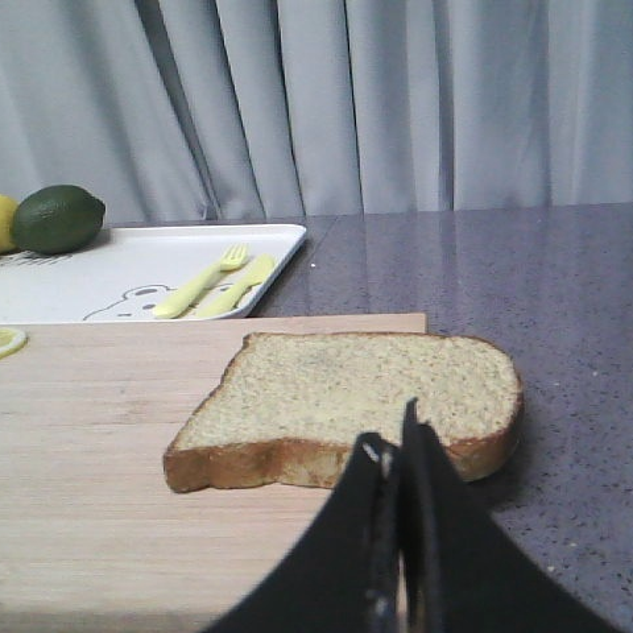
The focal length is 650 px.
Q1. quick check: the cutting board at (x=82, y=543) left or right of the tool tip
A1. Left.

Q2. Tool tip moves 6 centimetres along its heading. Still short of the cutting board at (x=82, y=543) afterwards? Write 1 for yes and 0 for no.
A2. 1

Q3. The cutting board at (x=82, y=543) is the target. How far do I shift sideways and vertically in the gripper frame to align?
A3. 11.1 centimetres left, 9.2 centimetres down.

